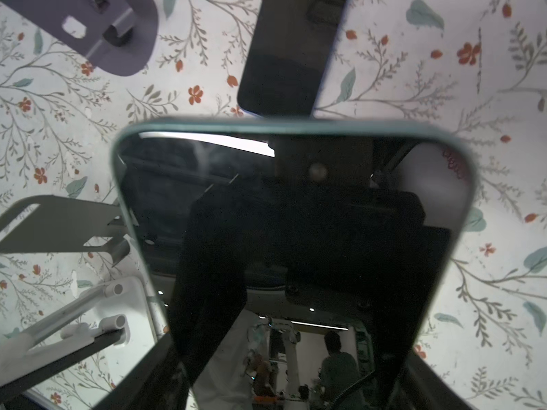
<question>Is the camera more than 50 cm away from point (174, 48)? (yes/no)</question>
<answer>No</answer>
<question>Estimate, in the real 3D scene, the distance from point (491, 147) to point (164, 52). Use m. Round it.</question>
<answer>0.30 m</answer>
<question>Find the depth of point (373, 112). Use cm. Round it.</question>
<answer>19 cm</answer>
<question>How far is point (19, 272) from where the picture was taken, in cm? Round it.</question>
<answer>29 cm</answer>
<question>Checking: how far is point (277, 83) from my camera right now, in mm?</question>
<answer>197 mm</answer>
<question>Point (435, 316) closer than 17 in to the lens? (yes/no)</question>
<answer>Yes</answer>
